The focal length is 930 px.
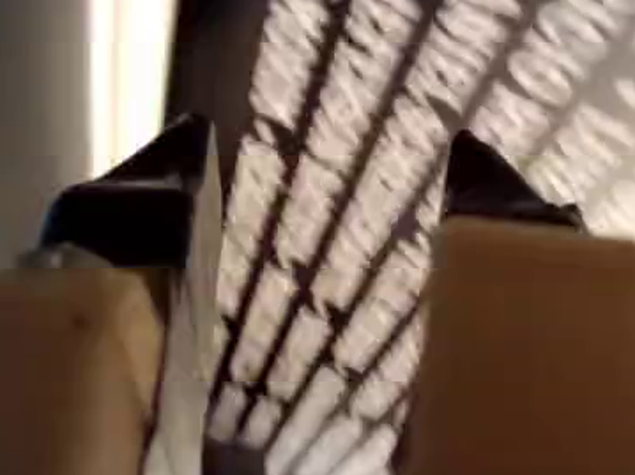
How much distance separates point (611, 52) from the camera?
1.371 feet

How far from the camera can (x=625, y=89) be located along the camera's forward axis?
43.3 cm

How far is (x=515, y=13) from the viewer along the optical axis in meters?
0.42

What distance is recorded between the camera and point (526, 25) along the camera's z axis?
1.403 feet
